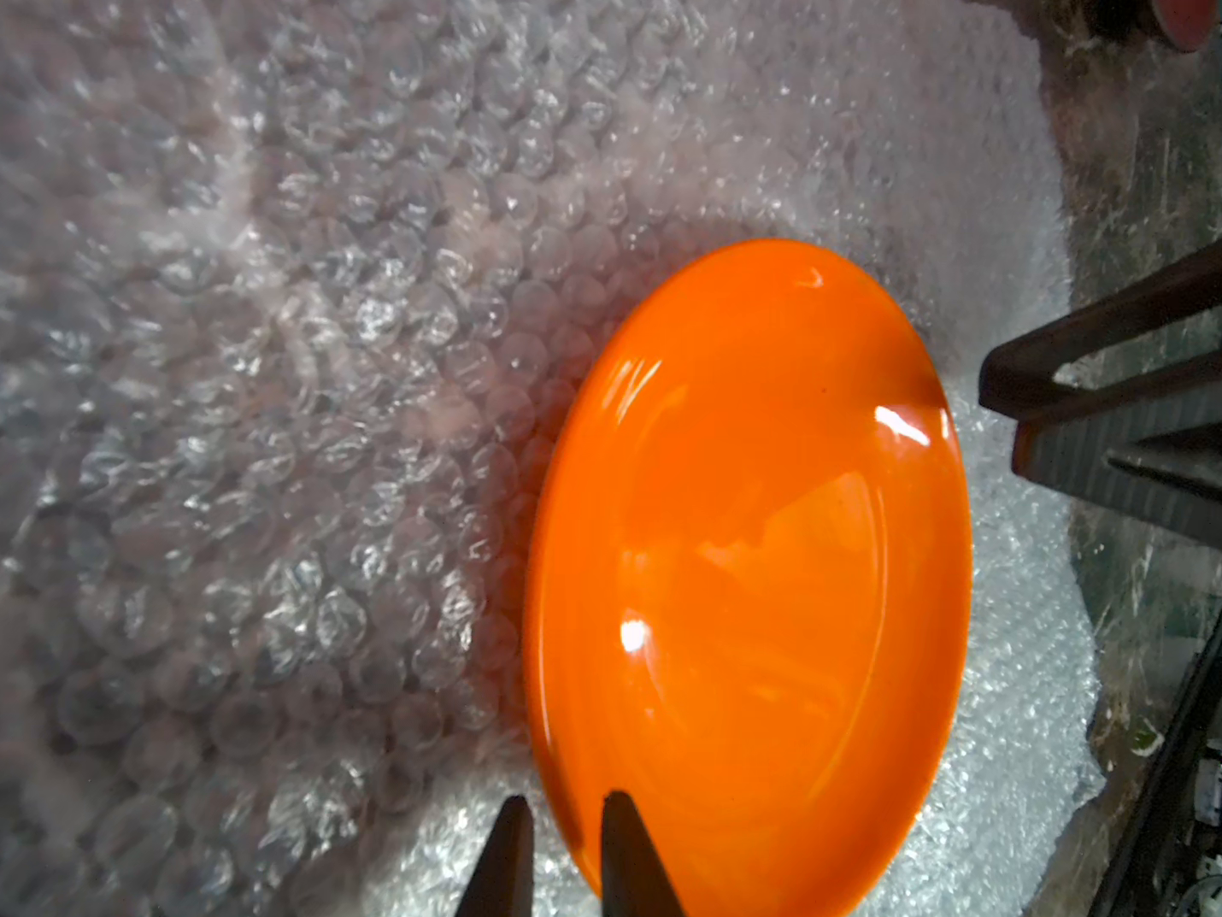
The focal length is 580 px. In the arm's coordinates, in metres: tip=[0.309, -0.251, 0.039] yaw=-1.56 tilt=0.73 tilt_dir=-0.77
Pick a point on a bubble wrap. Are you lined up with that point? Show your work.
Bubble wrap: pixel (198, 279)
Spot straight below the gripper: (549, 809)
Error right in the picture ≈ -0.052 m
Error up in the picture ≈ 0.082 m
Picture right, in the arm's axes = (cos(yaw), sin(yaw)) = (cos(-1.56), sin(-1.56)) = (0.011, -1.000)
Picture up, in the arm's axes = (-sin(yaw), cos(yaw)) = (1.000, 0.011)
Move = error right × picture right + error up × picture up = -0.052 × (0.011, -1.000) + 0.082 × (1.000, 0.011) = (0.081, 0.053) m
Target = tip + move = (0.309, -0.251) + (0.081, 0.053) = (0.390, -0.198) m
Distance to move = √(0.081² + 0.053²) = 0.097 m
Lined up (within 0.02 m)? 0.097 ≥ 0.02, so no
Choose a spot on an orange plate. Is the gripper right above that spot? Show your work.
Orange plate: pixel (751, 574)
Spot straight below the gripper: (549, 809)
Error right in the picture ≈ 0.061 m
Error up in the picture ≈ 0.034 m
Picture right, in the arm's axes = (cos(yaw), sin(yaw)) = (cos(-1.56), sin(-1.56)) = (0.011, -1.000)
Picture up, in the arm's axes = (-sin(yaw), cos(yaw)) = (1.000, 0.011)
Move = error right × picture right + error up × picture up = 0.061 × (0.011, -1.000) + 0.034 × (1.000, 0.011) = (0.035, -0.061) m
Target = tip + move = (0.309, -0.251) + (0.035, -0.061) = (0.344, -0.312) m
Distance to move = √(0.035² + (-0.061)²) = 0.070 m
Lined up (within 0.02 m)? 0.070 ≥ 0.02, so no
